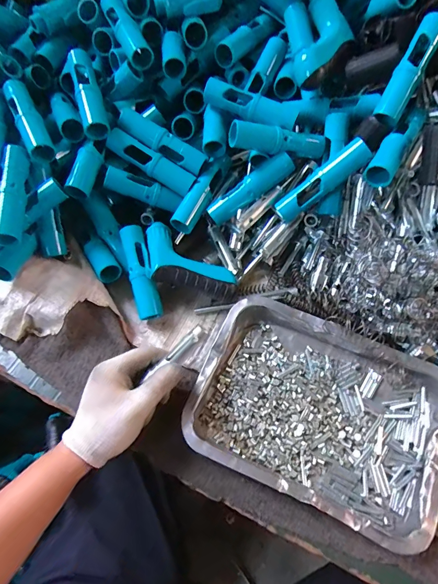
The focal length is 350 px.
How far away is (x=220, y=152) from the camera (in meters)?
0.46

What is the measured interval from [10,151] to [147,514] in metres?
0.52

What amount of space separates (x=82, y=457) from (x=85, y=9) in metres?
0.56

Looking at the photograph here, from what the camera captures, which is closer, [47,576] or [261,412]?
[261,412]

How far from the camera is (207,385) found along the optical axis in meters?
0.39

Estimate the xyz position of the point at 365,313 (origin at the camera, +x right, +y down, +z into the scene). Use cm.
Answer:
(17.7, 2.6, 42.7)

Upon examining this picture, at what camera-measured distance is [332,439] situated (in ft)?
1.24

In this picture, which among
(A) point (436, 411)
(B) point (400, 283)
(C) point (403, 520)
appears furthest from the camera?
(B) point (400, 283)

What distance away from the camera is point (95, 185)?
0.45 meters

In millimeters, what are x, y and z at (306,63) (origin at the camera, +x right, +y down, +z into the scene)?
(102, -267, 412)

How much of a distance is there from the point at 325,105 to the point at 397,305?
26.4 cm

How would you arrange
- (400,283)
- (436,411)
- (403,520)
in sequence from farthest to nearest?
(400,283) → (436,411) → (403,520)

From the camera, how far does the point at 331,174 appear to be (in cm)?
41.1

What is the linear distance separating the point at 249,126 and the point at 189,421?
0.34 m

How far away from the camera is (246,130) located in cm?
41.0

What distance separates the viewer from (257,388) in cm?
40.1

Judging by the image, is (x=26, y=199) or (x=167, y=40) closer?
(x=26, y=199)

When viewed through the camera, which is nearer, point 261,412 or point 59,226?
point 261,412

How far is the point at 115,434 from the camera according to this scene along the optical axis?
1.072 feet

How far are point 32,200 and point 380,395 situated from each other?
46.1 centimetres

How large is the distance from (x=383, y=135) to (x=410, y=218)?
0.335ft

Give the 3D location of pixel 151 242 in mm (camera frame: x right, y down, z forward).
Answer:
(-85, -63, 442)

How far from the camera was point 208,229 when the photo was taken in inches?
19.12
